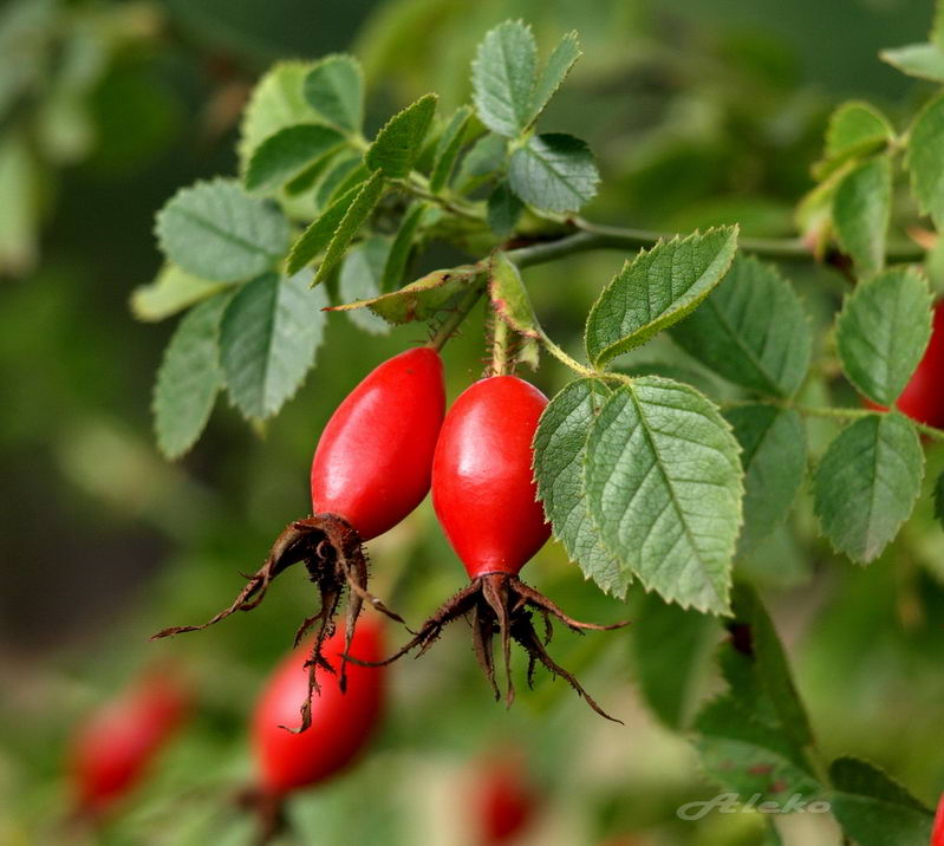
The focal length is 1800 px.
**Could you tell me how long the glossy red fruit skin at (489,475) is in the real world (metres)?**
0.020

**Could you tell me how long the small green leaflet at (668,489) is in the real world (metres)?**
0.024

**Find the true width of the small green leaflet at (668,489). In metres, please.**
0.016

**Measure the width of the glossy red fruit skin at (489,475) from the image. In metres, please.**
0.010

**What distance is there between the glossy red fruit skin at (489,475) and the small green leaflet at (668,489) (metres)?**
0.018

